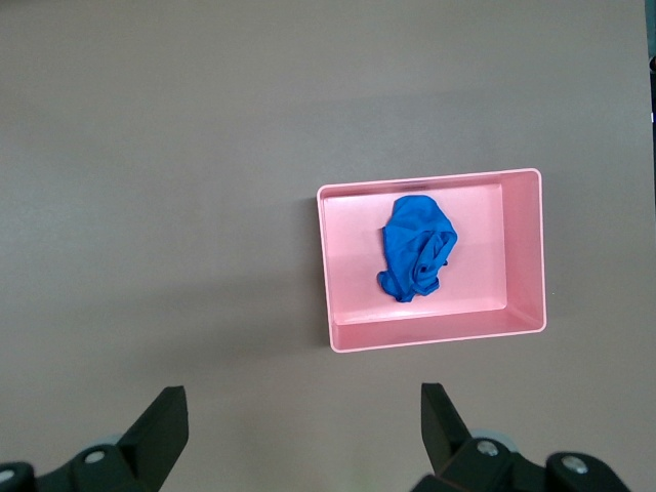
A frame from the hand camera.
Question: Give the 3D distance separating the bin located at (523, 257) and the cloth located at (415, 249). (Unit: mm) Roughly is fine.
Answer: About 169mm

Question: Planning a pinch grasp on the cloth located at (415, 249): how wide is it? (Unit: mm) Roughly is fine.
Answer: About 108mm

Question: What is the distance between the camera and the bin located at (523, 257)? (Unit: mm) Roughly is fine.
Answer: About 619mm

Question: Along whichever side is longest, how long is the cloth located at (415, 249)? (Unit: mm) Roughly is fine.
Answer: About 168mm

